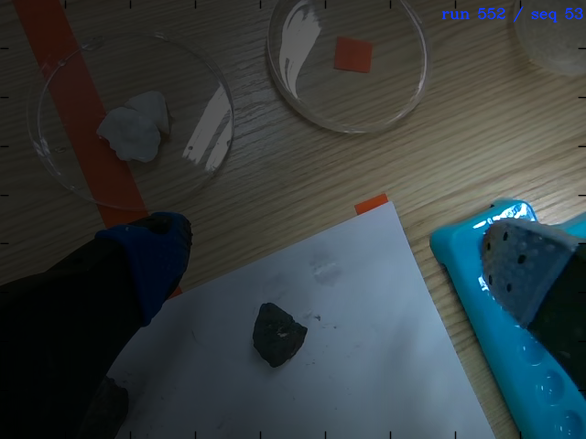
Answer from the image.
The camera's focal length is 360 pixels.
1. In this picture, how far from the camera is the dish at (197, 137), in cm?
Roughly 18 centimeters.
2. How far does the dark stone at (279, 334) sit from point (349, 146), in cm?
Roughly 10 centimeters.
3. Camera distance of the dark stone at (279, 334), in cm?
Roughly 16 centimeters.
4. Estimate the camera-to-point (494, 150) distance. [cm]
Roughly 21 centimeters.
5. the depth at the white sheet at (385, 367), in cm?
Roughly 18 centimeters.
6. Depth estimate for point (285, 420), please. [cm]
Roughly 17 centimeters.
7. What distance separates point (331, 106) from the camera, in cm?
Roughly 20 centimeters.
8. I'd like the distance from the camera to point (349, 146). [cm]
Roughly 20 centimeters.
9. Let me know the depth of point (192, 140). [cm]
Roughly 18 centimeters.
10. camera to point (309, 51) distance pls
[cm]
Roughly 20 centimeters.
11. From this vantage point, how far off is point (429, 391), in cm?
Roughly 19 centimeters.
